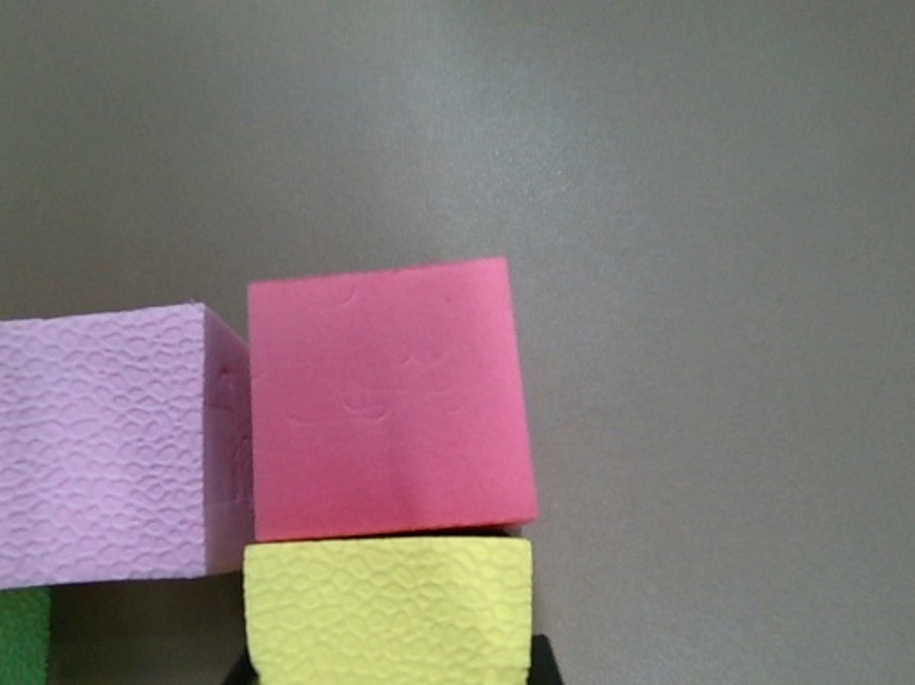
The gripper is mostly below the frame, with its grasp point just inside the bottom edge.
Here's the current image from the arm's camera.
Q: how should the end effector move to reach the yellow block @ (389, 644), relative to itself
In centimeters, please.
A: left 0.1, up 1.7, back 2.4
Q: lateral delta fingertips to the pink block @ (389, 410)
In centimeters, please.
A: left 0.1
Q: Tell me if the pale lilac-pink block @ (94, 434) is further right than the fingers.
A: No
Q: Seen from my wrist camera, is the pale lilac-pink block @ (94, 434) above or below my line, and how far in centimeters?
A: up 5.9
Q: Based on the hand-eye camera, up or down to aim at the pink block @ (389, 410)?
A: up
